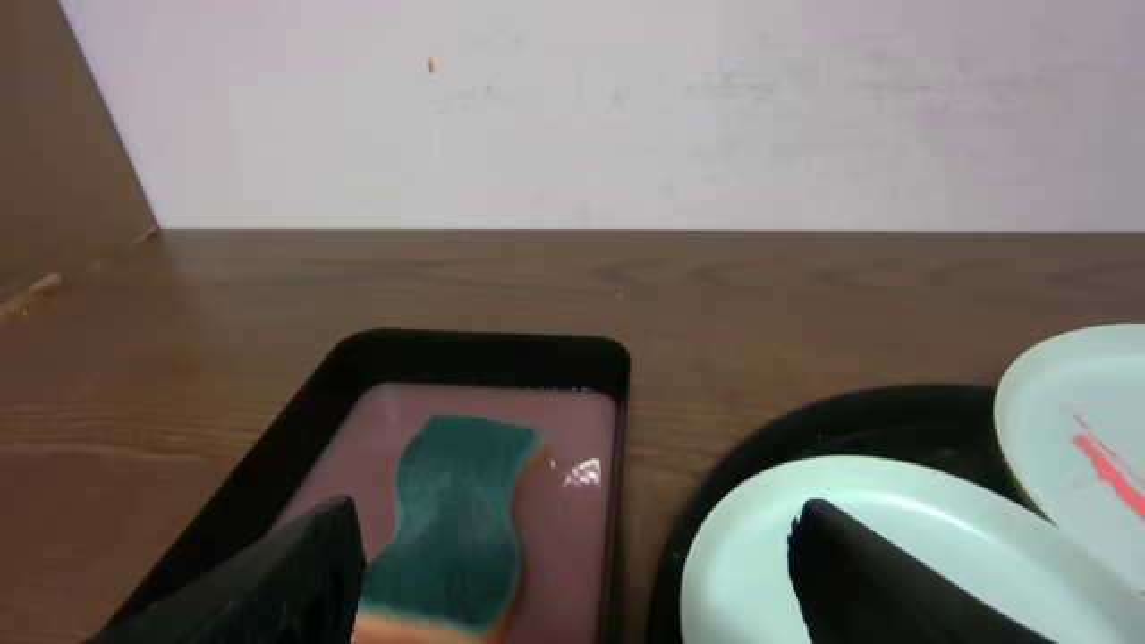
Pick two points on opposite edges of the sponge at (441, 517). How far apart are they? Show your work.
Physical span ≈ 5.8 cm
Endpoints: (397, 509), (517, 533)
Span in pixels = √((517 − 397)² + (533 − 509)²) = 122 px
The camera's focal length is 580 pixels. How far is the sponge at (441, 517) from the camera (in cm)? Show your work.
Depth = focal length × physical span ÷ span in pixels = 580 × 5.8 ÷ 122 = 27.6 cm
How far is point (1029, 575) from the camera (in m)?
0.251
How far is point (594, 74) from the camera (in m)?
0.527
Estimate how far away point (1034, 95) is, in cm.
51.1
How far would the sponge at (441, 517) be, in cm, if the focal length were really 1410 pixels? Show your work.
Depth = focal length × physical span ÷ span in pixels = 1410 × 5.8 ÷ 122 = 67.0 cm
